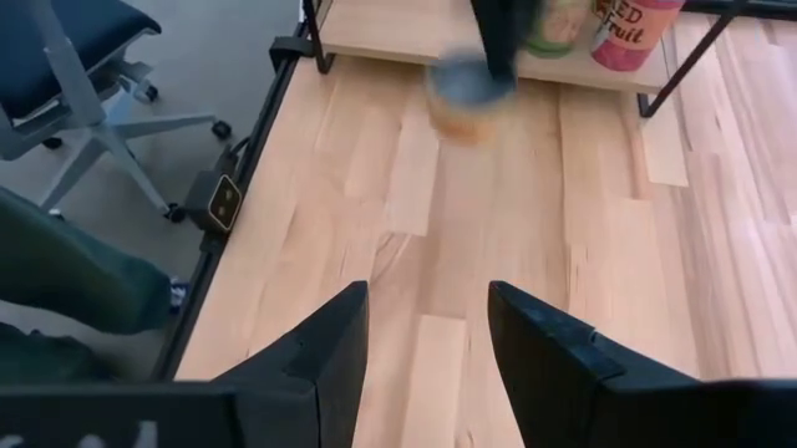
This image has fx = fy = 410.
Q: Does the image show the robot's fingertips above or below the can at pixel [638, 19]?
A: below
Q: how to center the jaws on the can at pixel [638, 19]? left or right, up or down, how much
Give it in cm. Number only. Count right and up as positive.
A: [23.3, 11.1]
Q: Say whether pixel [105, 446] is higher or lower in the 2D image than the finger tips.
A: lower
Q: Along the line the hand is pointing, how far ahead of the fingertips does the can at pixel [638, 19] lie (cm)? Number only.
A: 35.4
